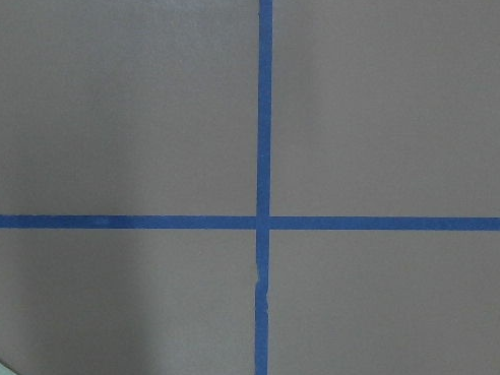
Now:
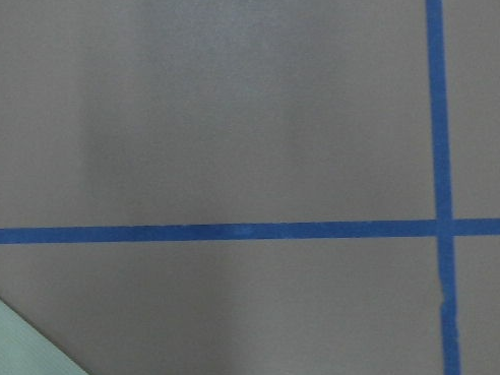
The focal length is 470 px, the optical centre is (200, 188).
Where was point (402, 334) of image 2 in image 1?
[226, 306]
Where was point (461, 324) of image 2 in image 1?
[272, 299]
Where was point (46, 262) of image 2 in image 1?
out of view
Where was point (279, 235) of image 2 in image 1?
[131, 225]
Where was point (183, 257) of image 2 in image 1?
[51, 242]
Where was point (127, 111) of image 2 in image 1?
[6, 117]
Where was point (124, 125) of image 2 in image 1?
[3, 129]
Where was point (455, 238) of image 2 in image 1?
[271, 231]
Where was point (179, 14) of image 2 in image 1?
[53, 36]
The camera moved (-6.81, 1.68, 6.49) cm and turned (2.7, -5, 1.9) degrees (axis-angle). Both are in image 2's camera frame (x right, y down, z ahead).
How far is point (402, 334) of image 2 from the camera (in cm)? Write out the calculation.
Same point in image 1: (226, 306)
Lens distortion: small
Without the rotation = (226, 306) rotated by (-2.7, 5, -1.9) degrees = (272, 329)
Shift in x = 272 − 402 = -130 px
Pixels from centre = 272 − 200 = 72 px
Depth = (focal length × move right − pixels from centre × move ahead) ÷ shift = (470 × (-6.81) − 72 × 6.49) ÷ (-130) = (-3200.7 − 467.28) ÷ (-130) = -3667.98 ÷ (-130) = 28.2 cm
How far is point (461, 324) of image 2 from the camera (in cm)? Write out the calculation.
Same point in image 1: (272, 299)
Lens distortion: small
Without the rotation = (272, 299) rotated by (-2.7, 5, -1.9) degrees = (320, 322)
Shift in x = 320 − 461 = -141 px
Pixels from centre = 320 − 200 = 120 px
Depth = (focal length × move right − pixels from centre × move ahead) ÷ shift = (470 × (-6.81) − 120 × 6.49) ÷ (-141) = (-3200.7 − 778.8) ÷ (-141) = -3979.5 ÷ (-141) = 28.2 cm
